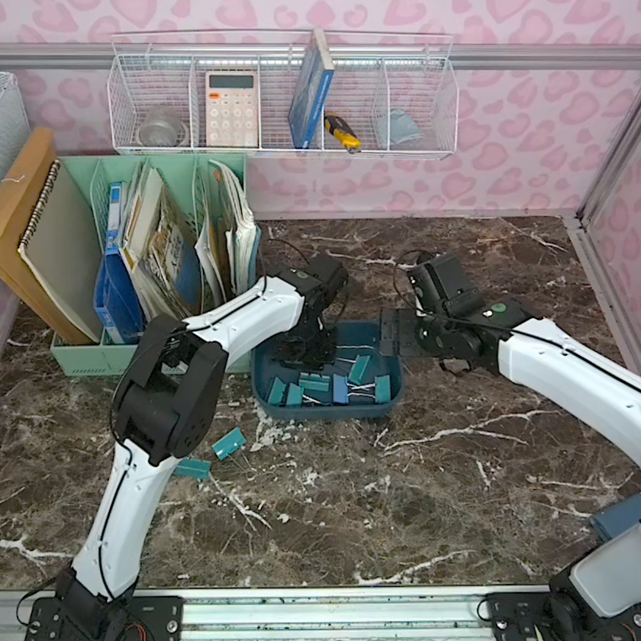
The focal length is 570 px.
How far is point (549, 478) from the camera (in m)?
0.877
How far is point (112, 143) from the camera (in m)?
0.908
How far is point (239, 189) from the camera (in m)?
0.908
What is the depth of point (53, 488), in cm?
87.7
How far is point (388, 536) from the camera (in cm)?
82.4
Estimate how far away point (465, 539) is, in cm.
82.4
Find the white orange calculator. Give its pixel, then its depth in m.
(232, 97), 0.955 m
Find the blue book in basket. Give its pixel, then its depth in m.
(316, 74), 0.869 m
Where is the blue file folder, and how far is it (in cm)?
(117, 305), 96.5 cm
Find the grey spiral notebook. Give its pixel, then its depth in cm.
(61, 243), 83.9 cm
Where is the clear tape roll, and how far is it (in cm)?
(153, 130), 97.8 cm
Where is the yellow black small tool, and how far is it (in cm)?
(347, 138), 94.3 cm
